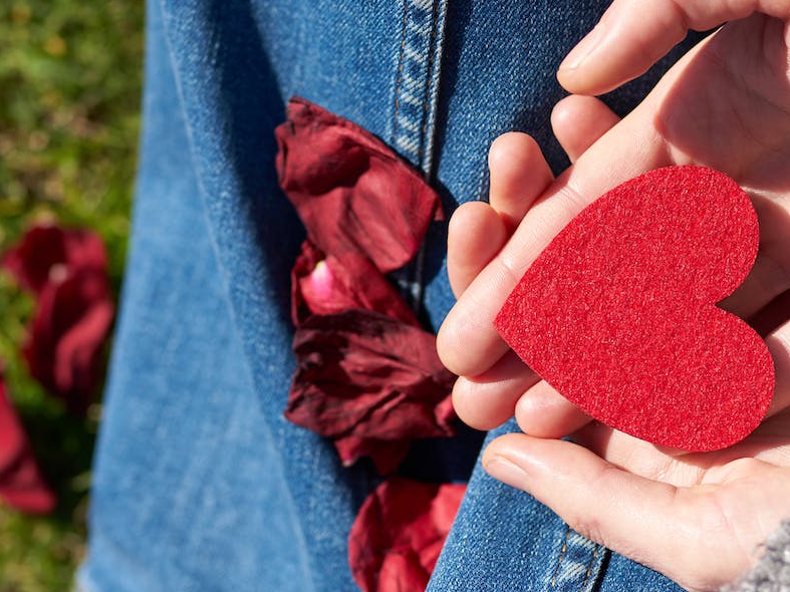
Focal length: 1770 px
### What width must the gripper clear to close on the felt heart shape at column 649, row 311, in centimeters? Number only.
6.8

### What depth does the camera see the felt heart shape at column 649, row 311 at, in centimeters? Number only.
45.4

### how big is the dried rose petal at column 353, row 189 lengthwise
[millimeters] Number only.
50

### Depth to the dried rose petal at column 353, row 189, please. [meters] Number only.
0.474

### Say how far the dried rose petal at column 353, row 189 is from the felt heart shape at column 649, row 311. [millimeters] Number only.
84

